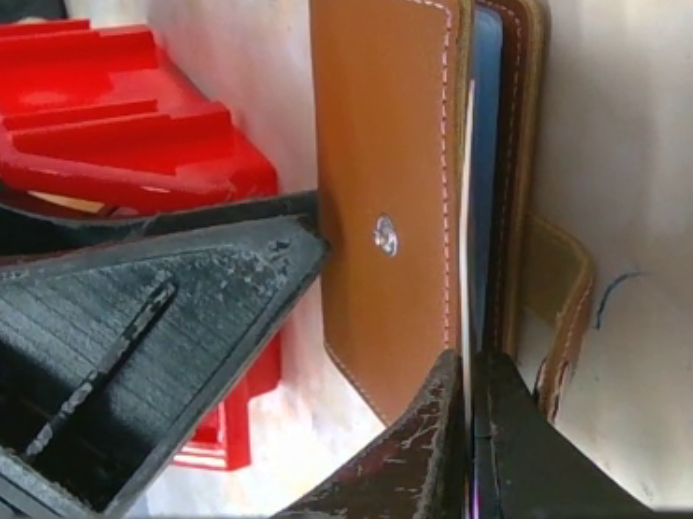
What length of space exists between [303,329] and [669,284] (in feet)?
0.61

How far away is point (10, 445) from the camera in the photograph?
19.3 centimetres

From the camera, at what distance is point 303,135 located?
256 millimetres

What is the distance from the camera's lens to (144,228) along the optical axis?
0.23 meters

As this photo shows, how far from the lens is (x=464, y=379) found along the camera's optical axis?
0.13m

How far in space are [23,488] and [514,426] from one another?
134 mm

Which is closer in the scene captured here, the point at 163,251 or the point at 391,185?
the point at 391,185

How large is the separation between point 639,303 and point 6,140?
211mm

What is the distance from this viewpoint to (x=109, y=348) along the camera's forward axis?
19.5cm

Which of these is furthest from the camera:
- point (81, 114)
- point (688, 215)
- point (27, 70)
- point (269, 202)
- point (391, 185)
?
point (27, 70)

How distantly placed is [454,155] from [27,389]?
0.393 ft

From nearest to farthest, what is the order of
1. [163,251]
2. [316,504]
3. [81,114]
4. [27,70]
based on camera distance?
[316,504]
[163,251]
[81,114]
[27,70]

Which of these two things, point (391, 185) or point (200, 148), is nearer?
point (391, 185)

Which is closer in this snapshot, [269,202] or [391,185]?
[391,185]

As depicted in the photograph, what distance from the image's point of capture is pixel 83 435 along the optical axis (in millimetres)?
199

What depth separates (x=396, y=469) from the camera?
90 mm

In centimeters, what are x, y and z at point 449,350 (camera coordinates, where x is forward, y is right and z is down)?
(14.6, 1.9, 1.6)

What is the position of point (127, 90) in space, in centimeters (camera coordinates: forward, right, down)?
(32.7, -8.0, -6.4)

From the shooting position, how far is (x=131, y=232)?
0.778ft

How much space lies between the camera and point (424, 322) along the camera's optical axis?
15.8cm

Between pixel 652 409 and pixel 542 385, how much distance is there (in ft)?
0.07

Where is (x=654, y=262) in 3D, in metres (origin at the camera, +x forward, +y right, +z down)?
(0.132, 0.053, 0.001)

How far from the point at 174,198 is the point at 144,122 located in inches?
1.70
